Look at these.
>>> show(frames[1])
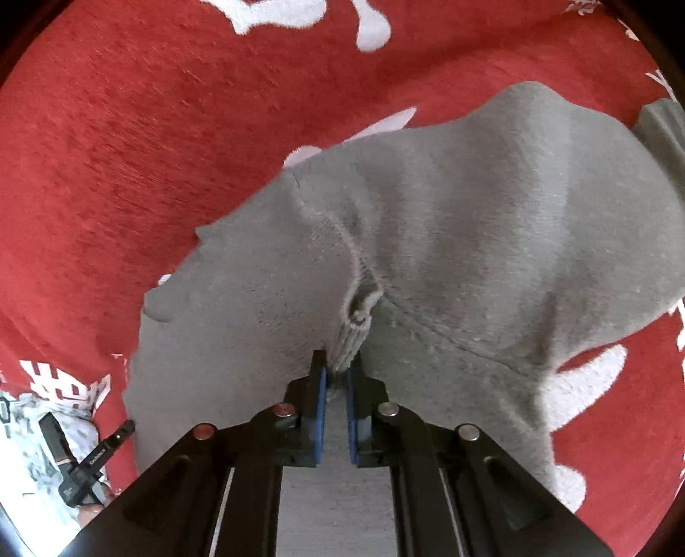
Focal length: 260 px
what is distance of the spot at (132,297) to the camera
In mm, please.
Looks like 234 millimeters.
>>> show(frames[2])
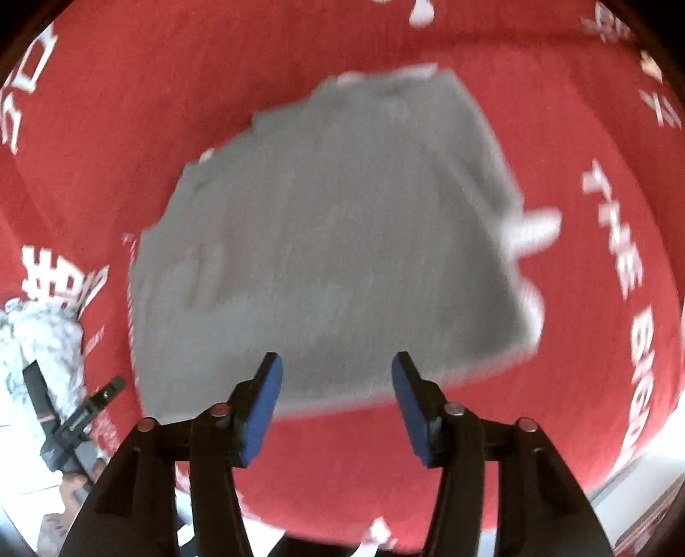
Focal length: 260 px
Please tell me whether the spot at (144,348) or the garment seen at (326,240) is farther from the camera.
The spot at (144,348) is further away.
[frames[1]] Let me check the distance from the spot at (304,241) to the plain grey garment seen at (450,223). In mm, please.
I'd say 85 millimeters.
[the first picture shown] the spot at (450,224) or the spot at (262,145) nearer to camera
The spot at (450,224), I think.
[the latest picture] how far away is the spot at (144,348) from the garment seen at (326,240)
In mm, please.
296 millimeters or so.
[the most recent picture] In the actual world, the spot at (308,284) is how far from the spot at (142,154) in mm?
approx 261 millimeters
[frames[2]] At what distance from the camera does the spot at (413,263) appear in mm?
Close to 161 millimeters.
